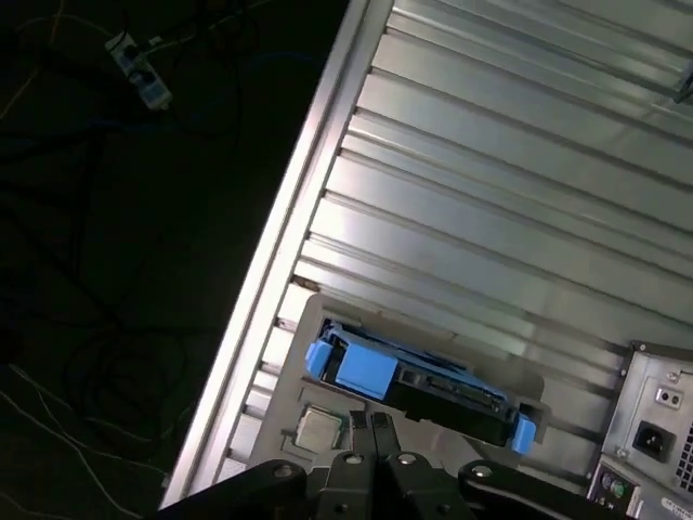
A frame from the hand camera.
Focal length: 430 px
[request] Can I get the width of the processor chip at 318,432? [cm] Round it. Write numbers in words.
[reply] three centimetres
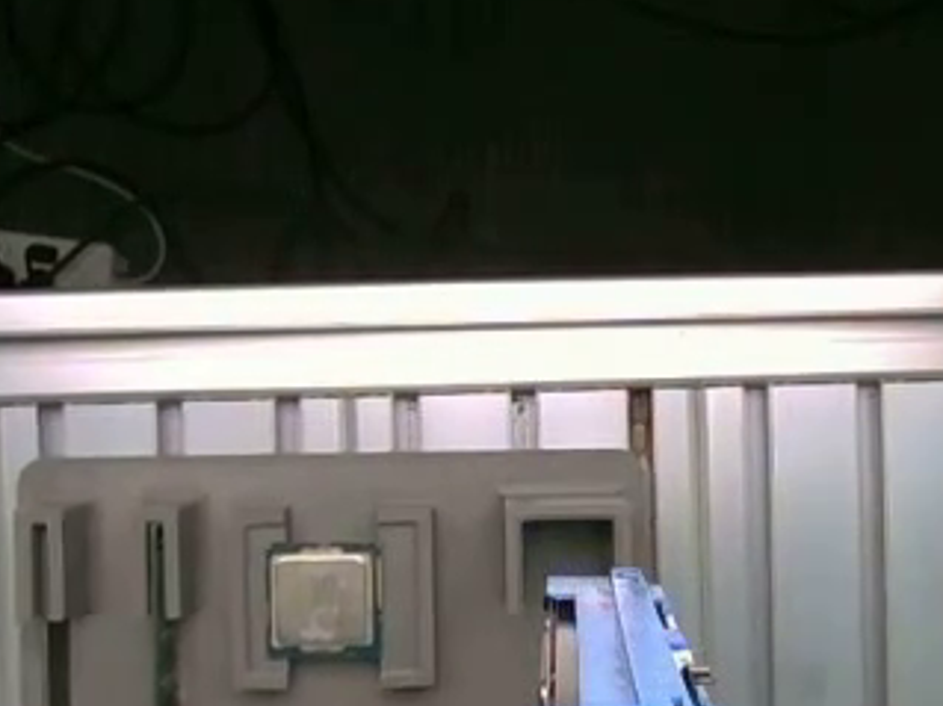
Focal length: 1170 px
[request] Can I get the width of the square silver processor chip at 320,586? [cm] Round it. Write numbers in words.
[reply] four centimetres
